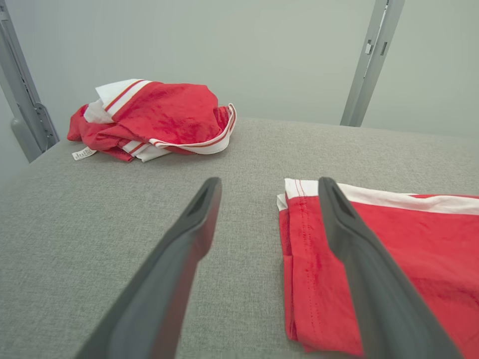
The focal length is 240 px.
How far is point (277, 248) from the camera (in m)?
0.23
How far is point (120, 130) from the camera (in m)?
0.30
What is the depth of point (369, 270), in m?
0.07
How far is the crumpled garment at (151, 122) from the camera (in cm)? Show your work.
Physical size ≈ 10.3 cm
Edges: (148, 159), (155, 81)
Apparent size = √((155 − 148)² + (159 − 81)²) = 78 px
Depth = focal length × physical size / apparent size = 240 × 10.3 / 78 = 31.7 cm
